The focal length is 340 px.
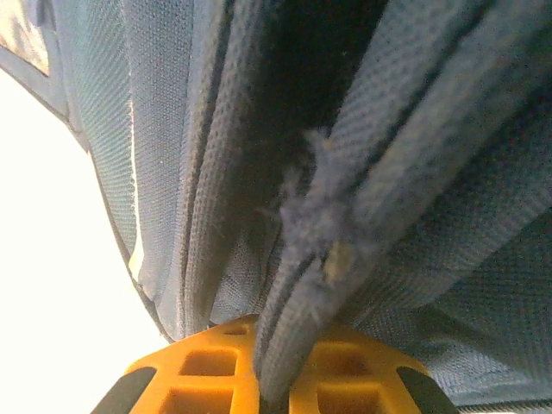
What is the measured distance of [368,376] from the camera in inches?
2.40

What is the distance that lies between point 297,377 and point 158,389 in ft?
0.077

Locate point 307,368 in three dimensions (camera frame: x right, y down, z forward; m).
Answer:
(0.006, 0.030, 0.063)

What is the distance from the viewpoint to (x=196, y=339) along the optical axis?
0.245 feet

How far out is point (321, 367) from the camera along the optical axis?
0.074 metres

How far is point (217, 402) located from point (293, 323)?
0.072ft

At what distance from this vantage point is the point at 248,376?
0.060m

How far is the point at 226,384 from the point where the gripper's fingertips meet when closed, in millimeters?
36

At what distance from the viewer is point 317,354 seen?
7.1 centimetres

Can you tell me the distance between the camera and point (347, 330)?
78 mm

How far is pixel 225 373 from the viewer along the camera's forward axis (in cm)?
6.9

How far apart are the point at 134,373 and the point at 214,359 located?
0.64 inches

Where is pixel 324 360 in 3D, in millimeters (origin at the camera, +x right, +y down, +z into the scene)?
(11, 33, 72)

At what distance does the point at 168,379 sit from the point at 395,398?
0.127 ft

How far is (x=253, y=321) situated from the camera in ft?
0.271

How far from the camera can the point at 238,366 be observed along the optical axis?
0.065 meters

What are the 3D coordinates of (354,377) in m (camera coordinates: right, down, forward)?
(0.014, 0.031, 0.060)
